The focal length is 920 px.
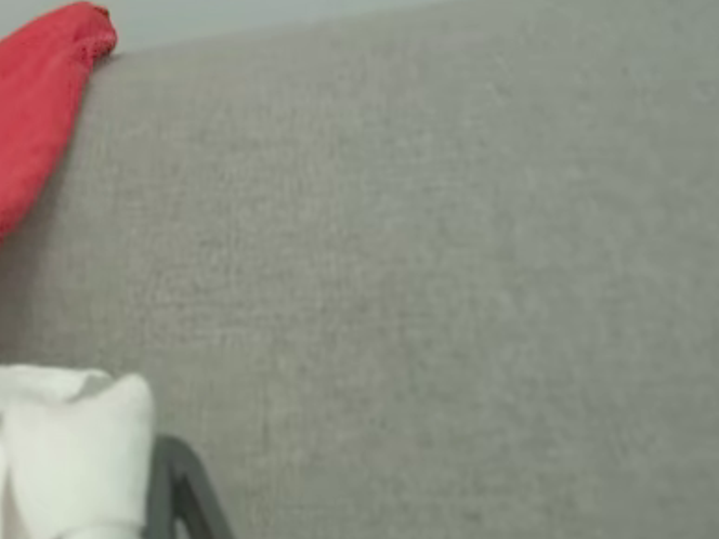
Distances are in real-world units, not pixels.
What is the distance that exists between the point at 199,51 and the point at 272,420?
227 millimetres

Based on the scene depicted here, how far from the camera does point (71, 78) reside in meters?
0.380

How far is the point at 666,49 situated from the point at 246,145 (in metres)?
0.148

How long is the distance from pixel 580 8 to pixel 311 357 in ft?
0.692

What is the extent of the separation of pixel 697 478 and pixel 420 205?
115mm

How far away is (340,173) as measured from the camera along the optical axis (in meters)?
0.310

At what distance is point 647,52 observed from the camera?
14.15 inches

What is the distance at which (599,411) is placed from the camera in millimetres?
232

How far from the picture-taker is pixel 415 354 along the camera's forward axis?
0.808ft

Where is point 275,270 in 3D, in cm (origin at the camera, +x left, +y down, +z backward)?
(2.5, 0.0, -27.3)

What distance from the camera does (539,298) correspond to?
26.0cm

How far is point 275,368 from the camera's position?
24.3 cm

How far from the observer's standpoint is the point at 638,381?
9.37 inches

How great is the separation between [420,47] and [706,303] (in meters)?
0.165

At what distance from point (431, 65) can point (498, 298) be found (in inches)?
5.26

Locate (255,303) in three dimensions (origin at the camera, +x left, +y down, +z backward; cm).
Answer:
(2.9, 0.9, -26.3)

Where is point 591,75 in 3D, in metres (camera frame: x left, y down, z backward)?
(-0.075, -0.064, -0.349)

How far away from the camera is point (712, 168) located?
303mm
